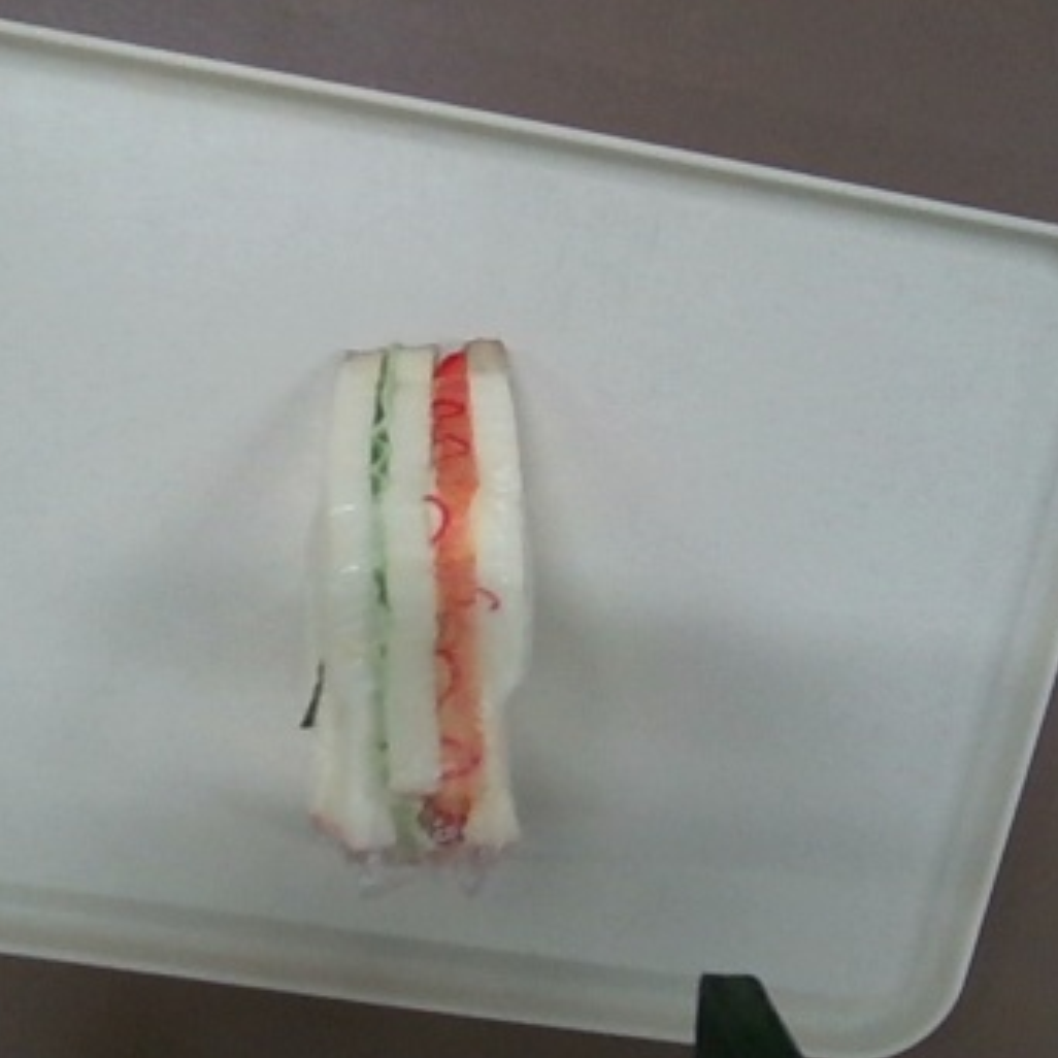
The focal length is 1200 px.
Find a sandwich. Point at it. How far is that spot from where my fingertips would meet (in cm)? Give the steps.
Where the fingertips would meet: pixel (352, 991), depth ≈ 16.3 cm
Sandwich: pixel (428, 601), depth ≈ 31.2 cm
Ahead = object depth − fingertip depth = 31.2 − 16.3 = 14.9 cm
Right of the fingertips ≈ 0.9 cm
Down from the fingertips ≈ -5.4 cm
Distance = √(ahead² + right² + down²) = √(14.9² + 0.9² + (-5.4)²) = 15.9 cm
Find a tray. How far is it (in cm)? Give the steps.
Position in the image: (1, 313)
Edge pixels: (325, 995), (494, 117)
Span in the image = √((494 − 325)² + (995 − 117)²) = 894 px
Actual span ≈ 27.1 cm
Distance = focal length × actual span / span in the image = 1200 × 27.1 / 894 = 36.4 cm
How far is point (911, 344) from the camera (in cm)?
34.7
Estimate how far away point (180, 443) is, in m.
0.346
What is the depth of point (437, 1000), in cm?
39.0
